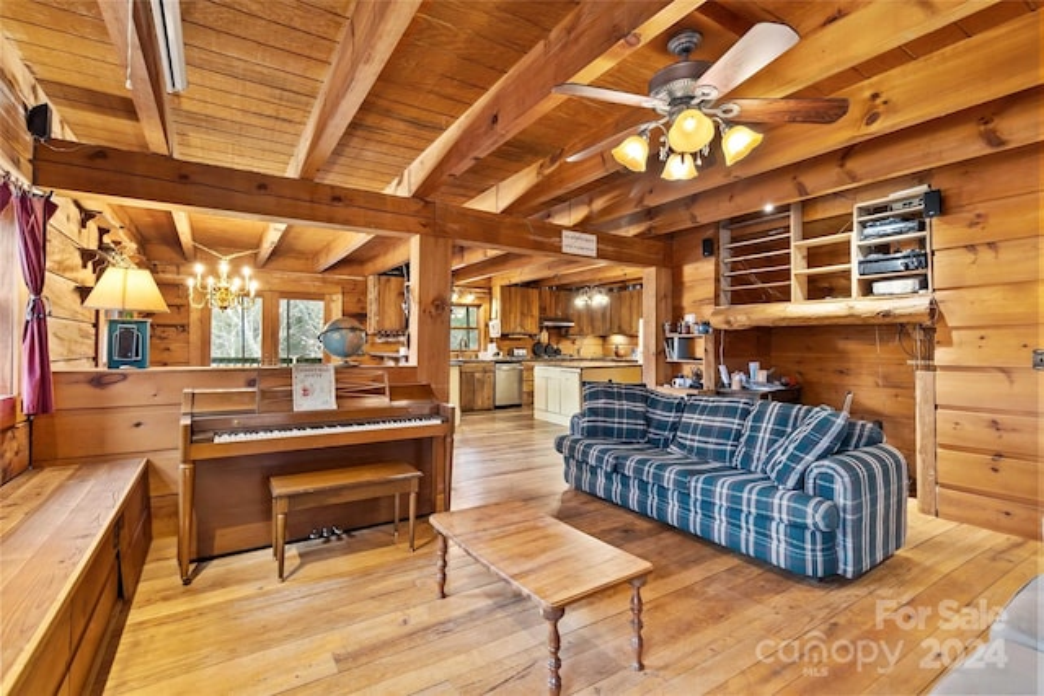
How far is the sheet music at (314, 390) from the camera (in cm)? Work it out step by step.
Opposite edges: (314, 363), (314, 411)
Physical span: about 28.1 cm
Span in the image = 411 - 363 = 48 px
Focal length: about 480 px
Distance from the camera = focal length * physical span / span in the image = 480 * 28.1 / 48 = 281.0 cm
